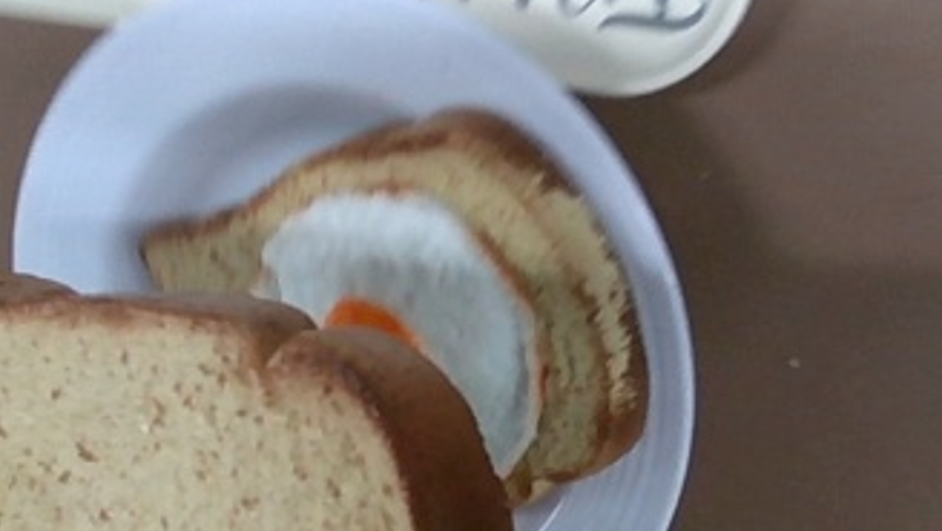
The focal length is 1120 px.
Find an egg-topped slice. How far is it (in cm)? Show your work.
Position in the image: (406, 299)
Opposite edges: (305, 210), (539, 391)
Apparent size = sqrt((539 - 305)**2 + (391 - 210)**2) = 296 px
Physical size ~ 7.5 cm
Distance from the camera = focal length * physical size / apparent size = 1120 * 7.5 / 296 = 28.4 cm
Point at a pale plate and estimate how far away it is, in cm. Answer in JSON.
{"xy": [616, 512], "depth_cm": 30.0}
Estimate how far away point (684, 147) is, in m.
0.296
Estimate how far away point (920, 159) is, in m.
0.274
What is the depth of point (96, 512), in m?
0.177
